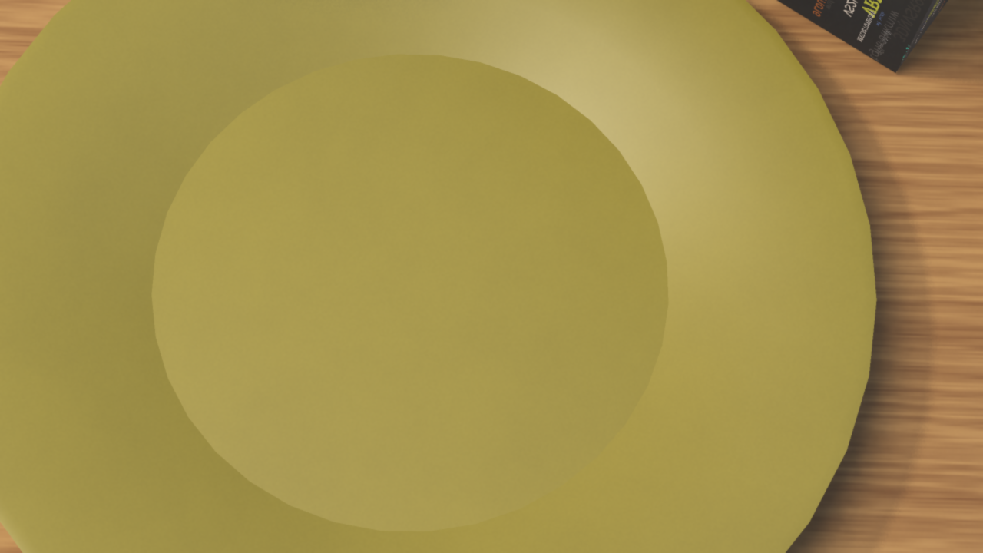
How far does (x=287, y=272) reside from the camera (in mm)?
390

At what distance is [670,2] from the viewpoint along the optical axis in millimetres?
408

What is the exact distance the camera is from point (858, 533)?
1.225ft

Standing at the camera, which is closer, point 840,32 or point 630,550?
point 630,550

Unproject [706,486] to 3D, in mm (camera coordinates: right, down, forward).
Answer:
(48, 47, 364)

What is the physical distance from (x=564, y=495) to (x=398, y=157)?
94mm

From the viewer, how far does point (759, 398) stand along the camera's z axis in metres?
0.372

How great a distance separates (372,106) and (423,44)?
2.1 cm

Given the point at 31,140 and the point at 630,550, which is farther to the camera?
the point at 31,140

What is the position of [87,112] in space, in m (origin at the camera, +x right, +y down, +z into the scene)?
(-0.097, -0.039, 0.394)

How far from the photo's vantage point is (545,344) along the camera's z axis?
0.385 meters

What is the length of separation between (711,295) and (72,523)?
0.154 m

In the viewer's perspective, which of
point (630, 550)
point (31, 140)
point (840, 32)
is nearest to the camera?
point (630, 550)

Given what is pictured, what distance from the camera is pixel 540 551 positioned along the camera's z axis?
361 millimetres

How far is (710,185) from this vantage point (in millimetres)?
396

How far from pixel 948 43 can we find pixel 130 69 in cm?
20.8

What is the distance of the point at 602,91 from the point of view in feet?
1.338

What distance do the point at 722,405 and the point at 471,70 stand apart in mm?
107

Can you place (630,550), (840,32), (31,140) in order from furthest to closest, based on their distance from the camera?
1. (840,32)
2. (31,140)
3. (630,550)

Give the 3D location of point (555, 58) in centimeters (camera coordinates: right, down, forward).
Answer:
(1.6, -5.5, 41.1)

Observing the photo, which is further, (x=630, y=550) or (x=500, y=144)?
(x=500, y=144)

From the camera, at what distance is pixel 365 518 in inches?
14.47
